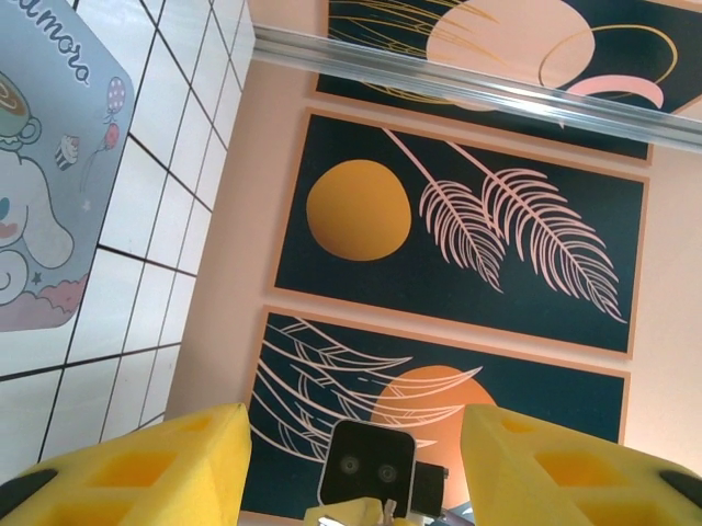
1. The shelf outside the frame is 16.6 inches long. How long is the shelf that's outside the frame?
16.6 inches
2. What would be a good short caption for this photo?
Yellow gripper over botanical art panels
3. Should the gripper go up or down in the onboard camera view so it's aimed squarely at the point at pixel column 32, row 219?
up
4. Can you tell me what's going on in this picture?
A yellow two-fingered gripper points toward dark panels decorated with leaves and round shapes, beside white tiles and a pale blue cartoon mat.
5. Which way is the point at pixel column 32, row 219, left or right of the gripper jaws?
left
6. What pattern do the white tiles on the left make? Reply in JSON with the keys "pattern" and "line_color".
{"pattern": "grid", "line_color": "dark"}
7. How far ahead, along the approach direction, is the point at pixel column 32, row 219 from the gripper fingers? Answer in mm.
90 mm
